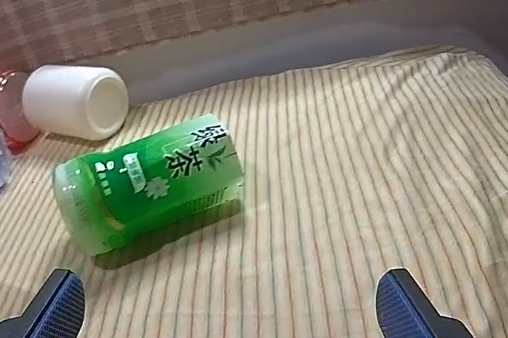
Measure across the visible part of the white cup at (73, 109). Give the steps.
Physical size ~ 6.8 cm
Edge pixels: (69, 135), (81, 65)
Size in the image = sqrt((81 - 69)**2 + (135 - 65)**2) = 71 px
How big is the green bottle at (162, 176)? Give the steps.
Physical size ~ 11.5 cm
Edge pixels: (63, 215), (235, 149)
Size in the image = sqrt((235 - 63)**2 + (215 - 149)**2) = 184 px
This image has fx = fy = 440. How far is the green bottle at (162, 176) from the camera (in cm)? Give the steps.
Distance = focal length * physical size / size in the image = 440 * 11.5 / 184 = 27.5 cm
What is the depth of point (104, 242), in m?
0.263
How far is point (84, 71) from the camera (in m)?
0.397
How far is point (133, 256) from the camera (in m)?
0.280
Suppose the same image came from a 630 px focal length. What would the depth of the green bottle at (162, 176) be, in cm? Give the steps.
Distance = focal length * physical size / size in the image = 630 * 11.5 / 184 = 39.4 cm
